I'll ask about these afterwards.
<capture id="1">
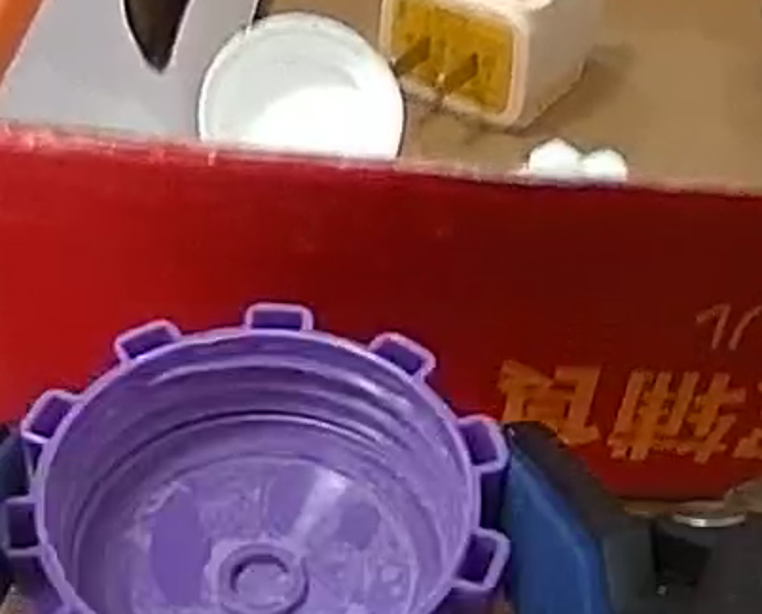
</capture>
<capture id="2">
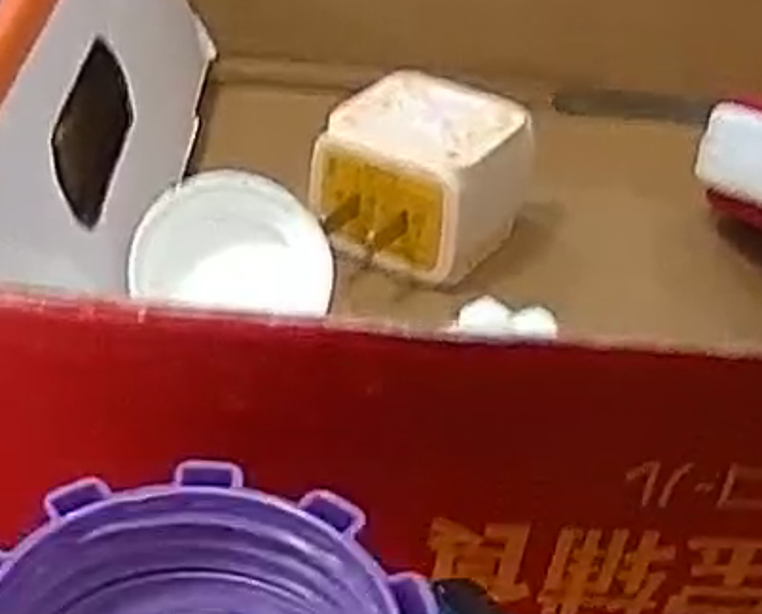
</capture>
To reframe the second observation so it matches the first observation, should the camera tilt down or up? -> Down
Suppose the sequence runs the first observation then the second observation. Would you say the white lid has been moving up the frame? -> No
